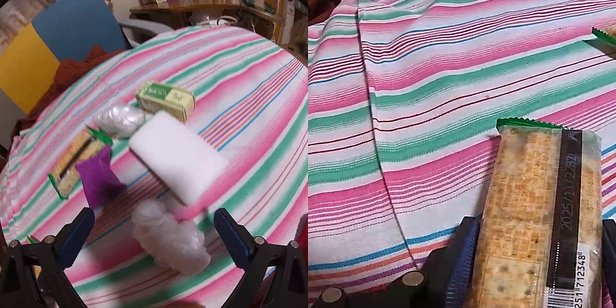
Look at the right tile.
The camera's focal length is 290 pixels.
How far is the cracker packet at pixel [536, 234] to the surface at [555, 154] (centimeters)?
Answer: 4.0 centimeters
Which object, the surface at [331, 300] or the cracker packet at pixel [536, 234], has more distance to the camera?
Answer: the cracker packet at pixel [536, 234]
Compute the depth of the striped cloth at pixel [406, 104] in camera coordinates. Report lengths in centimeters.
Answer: 18.2 centimeters
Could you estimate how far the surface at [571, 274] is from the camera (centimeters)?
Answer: 8.8 centimeters
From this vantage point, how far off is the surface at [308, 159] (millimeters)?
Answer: 158 millimeters
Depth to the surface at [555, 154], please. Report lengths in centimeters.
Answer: 12.3 centimeters
